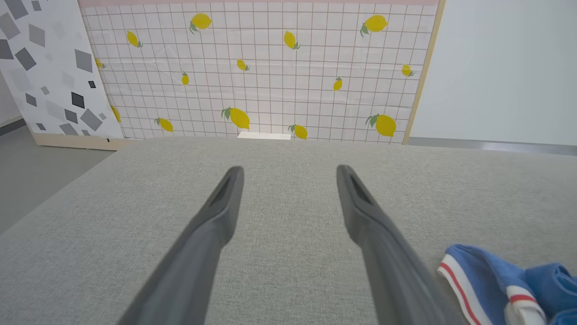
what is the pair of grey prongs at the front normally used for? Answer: they're used for gripping and picking things up.
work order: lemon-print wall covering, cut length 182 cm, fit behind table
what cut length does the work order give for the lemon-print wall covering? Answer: the work order gives a cut length of 182 cm.
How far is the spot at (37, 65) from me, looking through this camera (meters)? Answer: approx. 0.920 metres
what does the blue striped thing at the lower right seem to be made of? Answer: soft fabric
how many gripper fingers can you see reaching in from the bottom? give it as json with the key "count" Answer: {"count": 2}
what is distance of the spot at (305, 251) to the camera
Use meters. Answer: approx. 0.233 metres
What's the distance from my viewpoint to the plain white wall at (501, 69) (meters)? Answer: approx. 0.944 metres
